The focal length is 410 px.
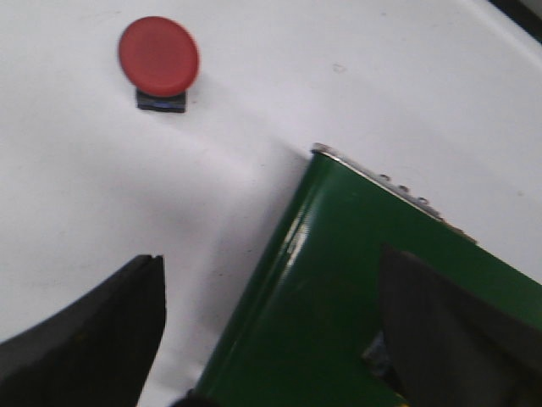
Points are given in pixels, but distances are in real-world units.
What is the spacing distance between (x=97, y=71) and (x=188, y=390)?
0.712ft

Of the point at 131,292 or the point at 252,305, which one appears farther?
the point at 252,305

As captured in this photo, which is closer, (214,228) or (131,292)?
(131,292)

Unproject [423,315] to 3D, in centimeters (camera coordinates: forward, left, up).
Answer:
(9.4, -3.4, -3.0)

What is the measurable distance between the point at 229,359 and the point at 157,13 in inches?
8.56

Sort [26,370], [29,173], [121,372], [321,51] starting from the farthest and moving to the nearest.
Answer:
[321,51], [29,173], [121,372], [26,370]

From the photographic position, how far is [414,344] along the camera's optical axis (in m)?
0.097

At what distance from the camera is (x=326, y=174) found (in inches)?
9.04

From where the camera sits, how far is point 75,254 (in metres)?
0.264

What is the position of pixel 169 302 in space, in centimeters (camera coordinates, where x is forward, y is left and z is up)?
(27.8, 6.8, -7.8)

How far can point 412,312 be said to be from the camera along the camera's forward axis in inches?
3.93

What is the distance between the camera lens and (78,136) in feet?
0.864

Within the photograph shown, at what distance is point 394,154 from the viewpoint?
31.5 centimetres

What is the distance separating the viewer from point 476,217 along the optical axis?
333mm

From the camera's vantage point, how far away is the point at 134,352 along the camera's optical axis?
98 mm

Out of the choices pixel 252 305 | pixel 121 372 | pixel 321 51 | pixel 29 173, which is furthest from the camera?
pixel 321 51

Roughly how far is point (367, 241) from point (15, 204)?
0.695 feet

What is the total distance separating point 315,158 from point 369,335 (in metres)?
0.105

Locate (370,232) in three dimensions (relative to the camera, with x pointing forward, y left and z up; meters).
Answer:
(0.236, -0.056, -0.027)

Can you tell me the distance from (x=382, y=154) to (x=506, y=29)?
0.150 meters

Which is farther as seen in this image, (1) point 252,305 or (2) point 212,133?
(2) point 212,133

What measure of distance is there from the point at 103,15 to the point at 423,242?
0.242m

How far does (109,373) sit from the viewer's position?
8.5 cm
